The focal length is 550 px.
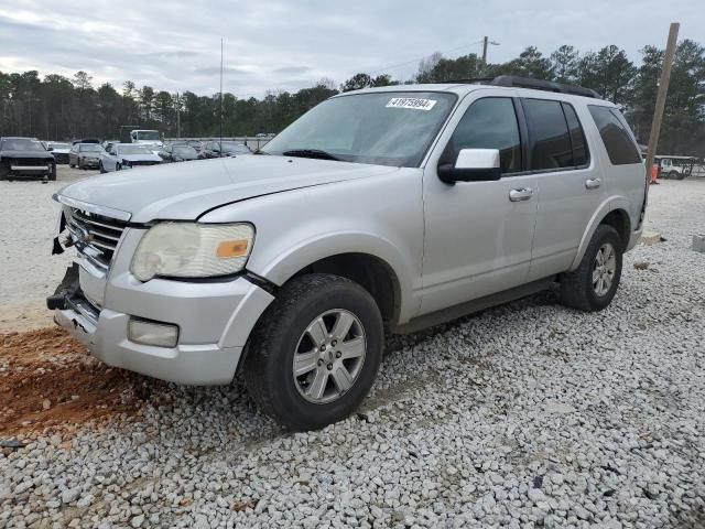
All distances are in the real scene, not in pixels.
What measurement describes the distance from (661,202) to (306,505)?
72.6ft

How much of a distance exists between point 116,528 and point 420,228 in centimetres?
206

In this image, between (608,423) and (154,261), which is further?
(608,423)

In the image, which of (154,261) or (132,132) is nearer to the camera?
(154,261)

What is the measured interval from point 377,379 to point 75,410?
1.76 m

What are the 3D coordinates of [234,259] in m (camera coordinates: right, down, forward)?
(-0.52, -0.02, 2.44)

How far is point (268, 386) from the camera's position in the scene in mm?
2580

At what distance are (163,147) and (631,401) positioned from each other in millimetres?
29046

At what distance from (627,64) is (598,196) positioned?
2845 inches

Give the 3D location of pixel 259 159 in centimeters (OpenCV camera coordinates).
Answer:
(-61, -69, 363)

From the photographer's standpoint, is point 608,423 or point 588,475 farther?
point 608,423

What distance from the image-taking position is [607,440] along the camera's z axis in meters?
2.90

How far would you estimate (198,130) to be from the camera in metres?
79.1

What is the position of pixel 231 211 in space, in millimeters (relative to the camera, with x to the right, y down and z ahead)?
(-536, -237, 2453)

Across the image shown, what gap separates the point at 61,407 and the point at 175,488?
1067mm

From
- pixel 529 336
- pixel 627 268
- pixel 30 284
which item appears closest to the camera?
pixel 529 336

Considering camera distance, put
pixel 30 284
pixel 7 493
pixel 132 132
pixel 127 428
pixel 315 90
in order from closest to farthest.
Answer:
pixel 7 493, pixel 127 428, pixel 30 284, pixel 132 132, pixel 315 90

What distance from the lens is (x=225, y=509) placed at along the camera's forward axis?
231 centimetres

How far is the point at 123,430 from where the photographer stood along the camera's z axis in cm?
284

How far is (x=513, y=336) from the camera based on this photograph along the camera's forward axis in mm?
4414

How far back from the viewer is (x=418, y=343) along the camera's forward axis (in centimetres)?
420

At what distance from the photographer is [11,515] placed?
2217 mm

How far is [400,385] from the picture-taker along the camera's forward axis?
3.51 metres
